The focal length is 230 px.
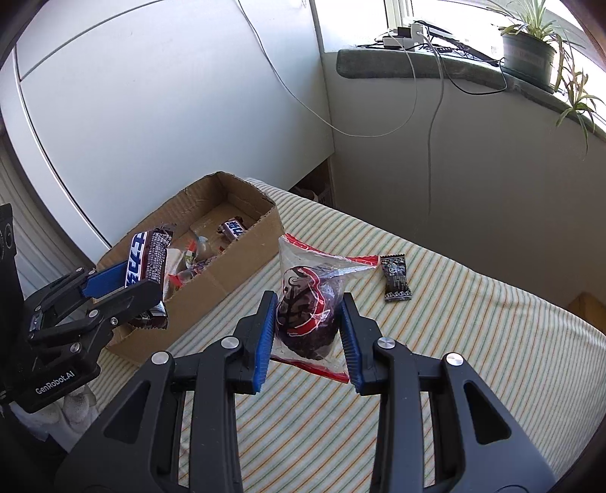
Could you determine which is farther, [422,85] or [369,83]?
[369,83]

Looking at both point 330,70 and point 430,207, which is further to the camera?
point 430,207

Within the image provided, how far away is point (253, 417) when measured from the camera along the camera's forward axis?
161mm

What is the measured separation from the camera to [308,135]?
1.881 ft

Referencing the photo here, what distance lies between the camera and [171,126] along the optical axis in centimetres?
30.1

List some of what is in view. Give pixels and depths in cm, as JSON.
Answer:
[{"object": "striped cloth", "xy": [473, 341], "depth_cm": 16.7}, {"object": "pale wall", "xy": [435, 151], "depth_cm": 46.0}]

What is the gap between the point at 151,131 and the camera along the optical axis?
0.278 m

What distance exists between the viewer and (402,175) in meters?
0.569

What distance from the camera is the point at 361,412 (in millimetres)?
154

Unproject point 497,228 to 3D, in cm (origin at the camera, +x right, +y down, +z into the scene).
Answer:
(49.4, -2.7, 44.7)

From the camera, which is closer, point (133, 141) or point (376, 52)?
point (133, 141)

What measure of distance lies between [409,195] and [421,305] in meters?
0.463

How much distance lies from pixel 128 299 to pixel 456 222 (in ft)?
2.192

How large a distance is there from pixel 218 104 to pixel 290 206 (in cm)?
23.8

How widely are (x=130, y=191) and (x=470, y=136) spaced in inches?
25.81

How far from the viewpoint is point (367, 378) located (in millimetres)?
63

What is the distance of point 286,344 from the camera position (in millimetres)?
99

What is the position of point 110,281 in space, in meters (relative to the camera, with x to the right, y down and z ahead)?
(-0.150, 0.033, 0.131)
